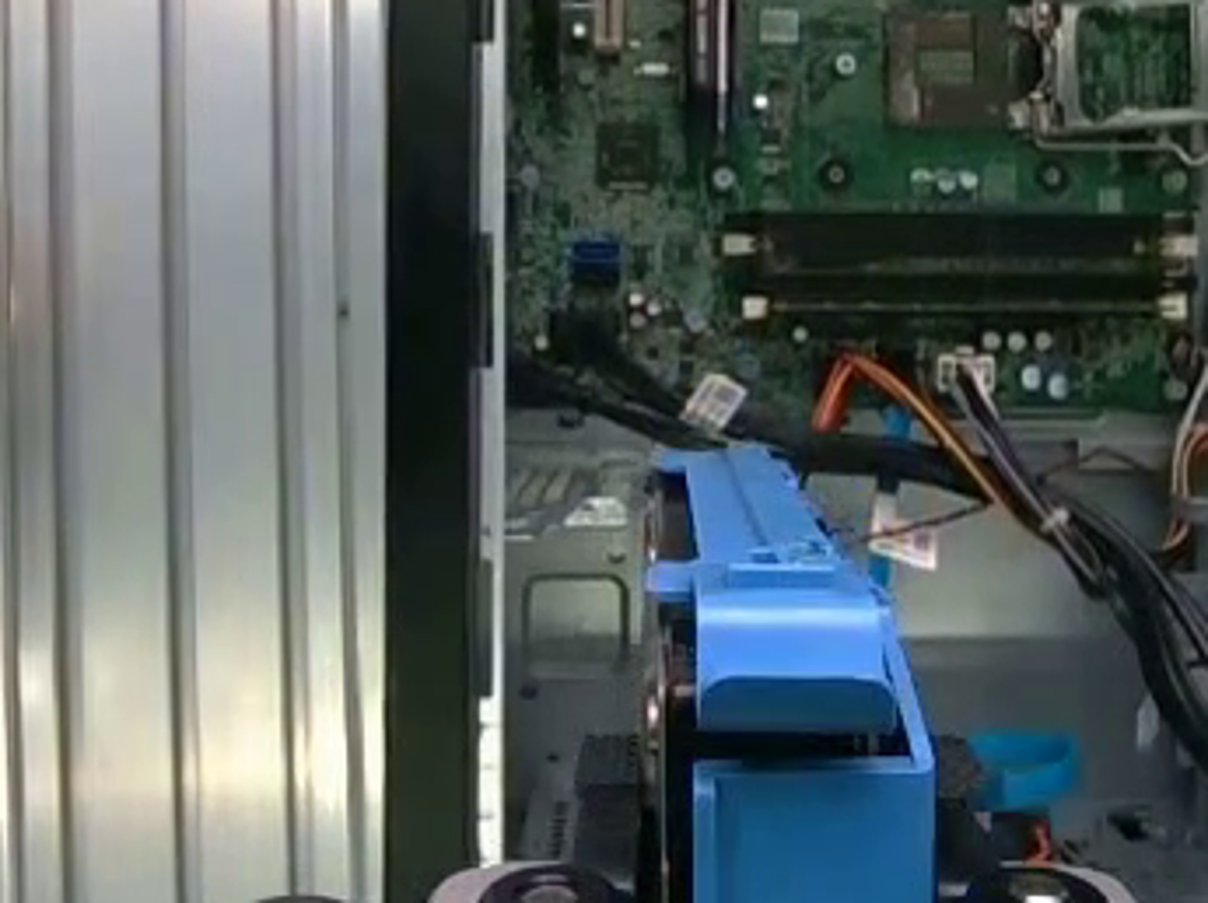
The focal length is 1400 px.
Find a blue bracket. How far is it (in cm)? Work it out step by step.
Location: (814, 838)
Edges: (695, 772), (932, 750)
Apparent size = √((932 - 695)² + (772 - 750)²) = 238 px
Actual size ≈ 2.1 cm
Distance = focal length · actual size / apparent size = 1400 · 2.1 / 238 = 12.4 cm
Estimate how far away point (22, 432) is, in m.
0.487
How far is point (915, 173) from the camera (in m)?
0.478
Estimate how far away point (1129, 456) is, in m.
0.479
